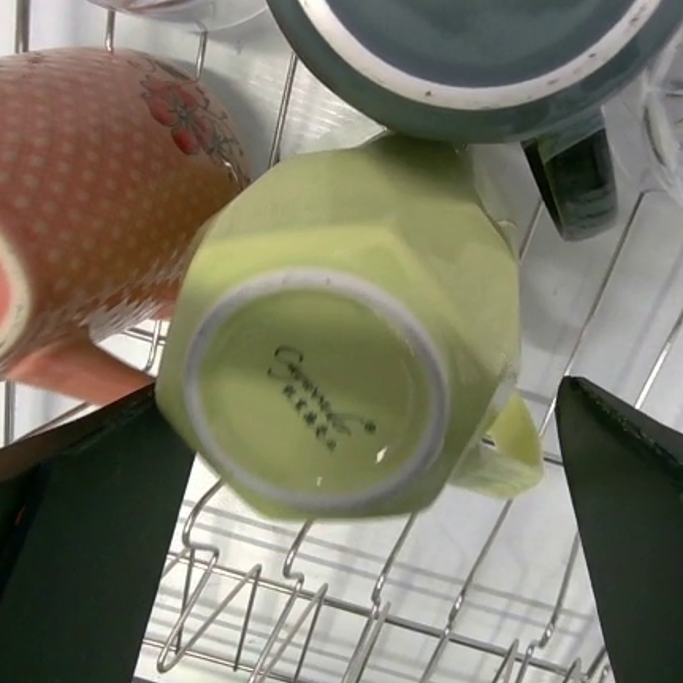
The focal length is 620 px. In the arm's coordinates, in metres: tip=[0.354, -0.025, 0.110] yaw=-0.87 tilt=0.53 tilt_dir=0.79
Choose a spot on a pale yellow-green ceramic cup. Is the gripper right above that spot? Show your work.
Pale yellow-green ceramic cup: pixel (343, 357)
Spot straight below the gripper: (378, 386)
Gap right in the image: about -0.001 m
Gap up in the image: about 0.025 m
Image right, in the arm's axes = (cos(yaw), sin(yaw)) = (cos(-0.87), sin(-0.87)) = (0.645, -0.764)
Image up, in the arm's axes = (-sin(yaw), cos(yaw)) = (0.764, 0.645)
Move = gap right * image right + gap up * image up = -0.001 * (0.645, -0.764) + 0.025 * (0.764, 0.645) = (0.018, 0.017) m
New position = tip + move = (0.354, -0.025) + (0.018, 0.017) = (0.372, -0.008) m
Distance to move = sqrt(0.018^2 + 0.017^2) = 0.025 m
Lined up (within 0.02 m)? 0.025 >= 0.02, so no
